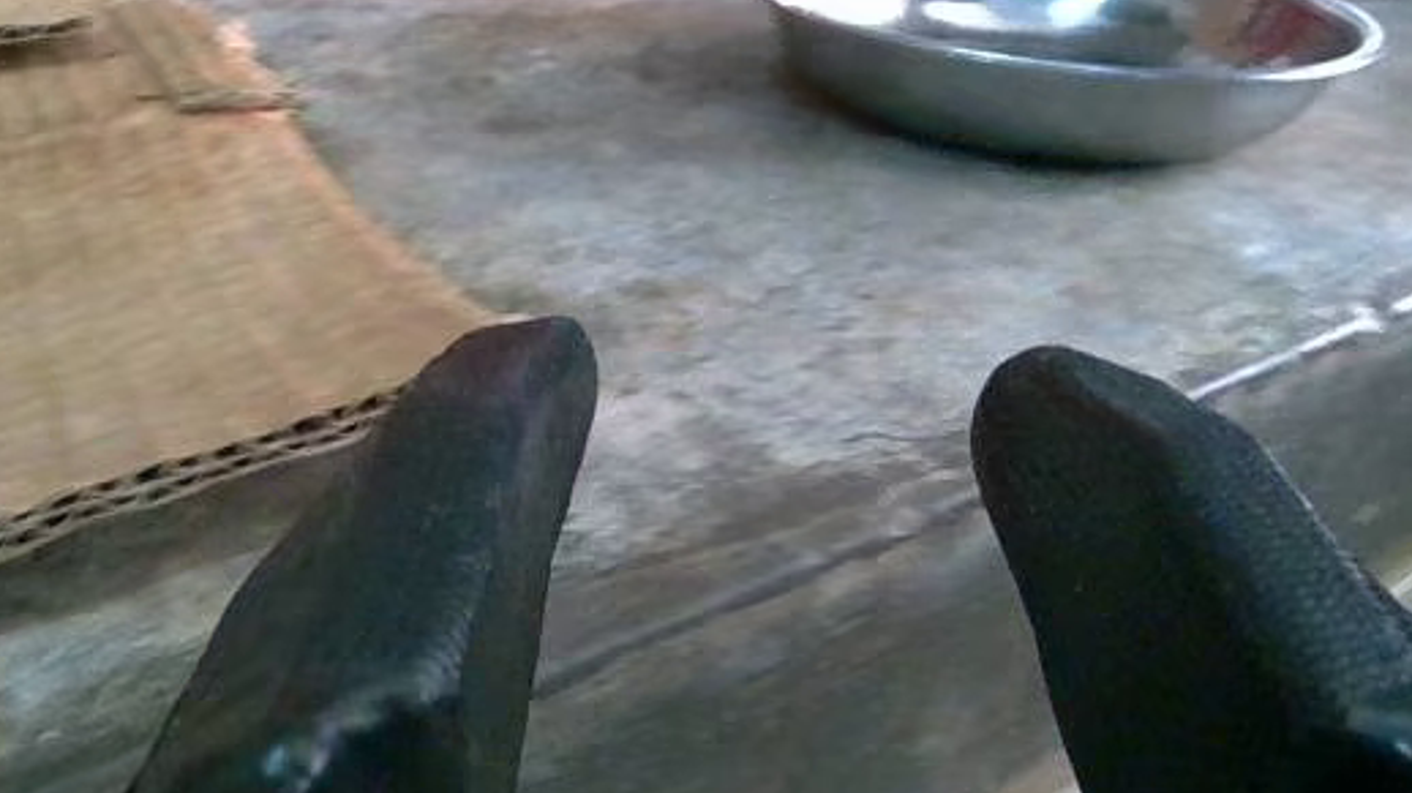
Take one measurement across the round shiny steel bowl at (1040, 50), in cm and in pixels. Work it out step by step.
Actual span ~ 12.7 cm
Endpoints: (778, 17), (1325, 86)
Span in pixels = sqrt((1325 - 778)**2 + (86 - 17)**2) = 551 px
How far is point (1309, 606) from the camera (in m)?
0.062
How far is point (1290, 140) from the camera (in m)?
0.300
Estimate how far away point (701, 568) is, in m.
0.140
